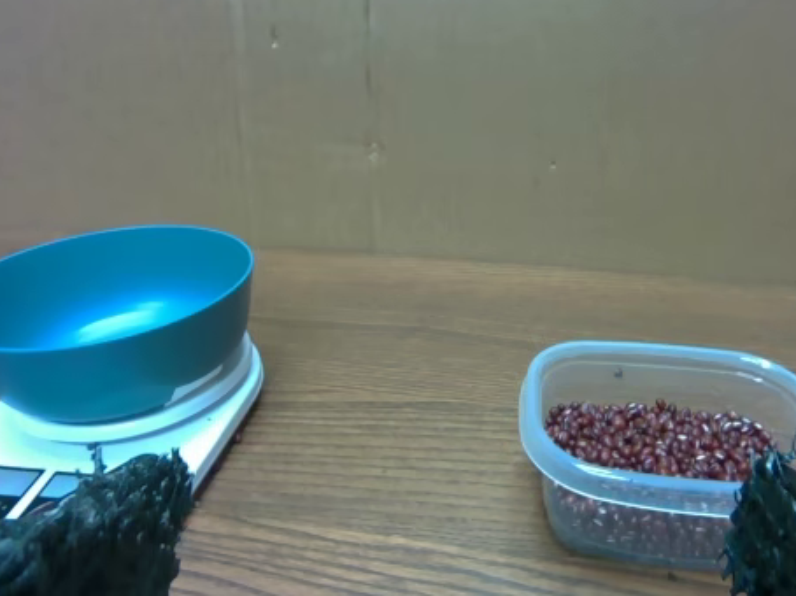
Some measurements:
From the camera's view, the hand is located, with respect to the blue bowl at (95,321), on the right.
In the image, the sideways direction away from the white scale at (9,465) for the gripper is right.
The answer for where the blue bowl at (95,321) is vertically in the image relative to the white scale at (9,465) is up.
